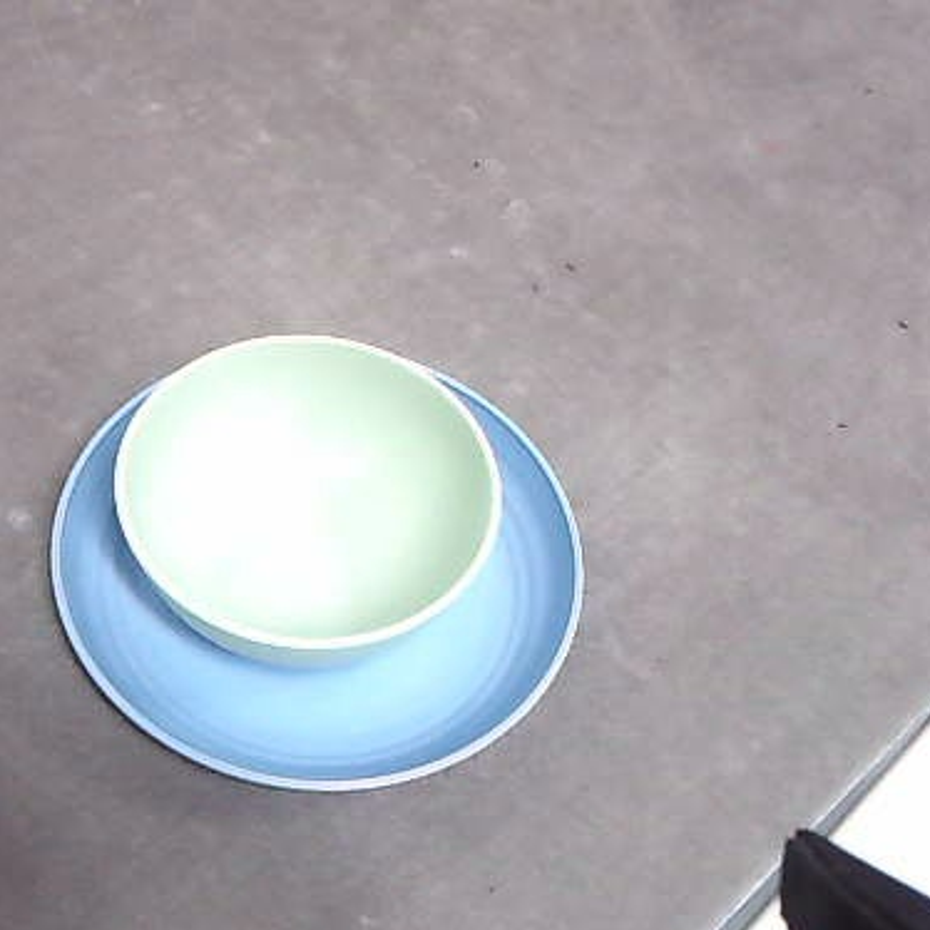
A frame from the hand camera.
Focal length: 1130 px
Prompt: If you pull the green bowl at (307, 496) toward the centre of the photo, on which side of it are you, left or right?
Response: right

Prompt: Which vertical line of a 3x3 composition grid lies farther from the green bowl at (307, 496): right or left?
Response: right

